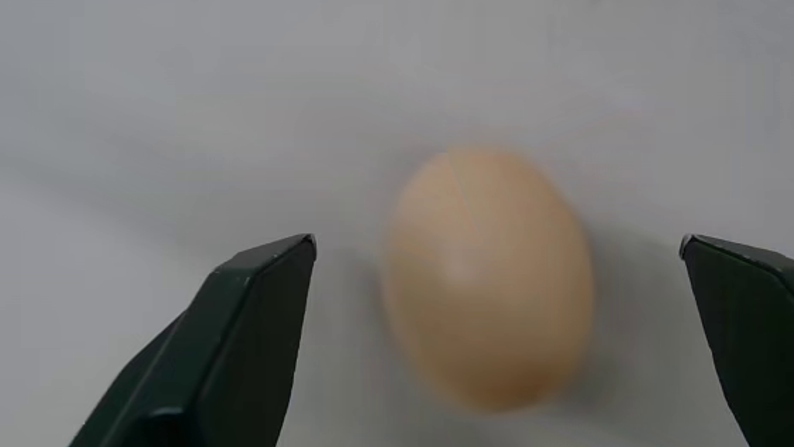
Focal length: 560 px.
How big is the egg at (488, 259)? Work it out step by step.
True size ≈ 4.7 cm
Edge pixels: (488, 149), (488, 410)
Size in pixels = 410 - 149 = 261 px
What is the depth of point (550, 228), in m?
0.10
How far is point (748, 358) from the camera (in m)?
0.08
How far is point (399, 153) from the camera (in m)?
0.12
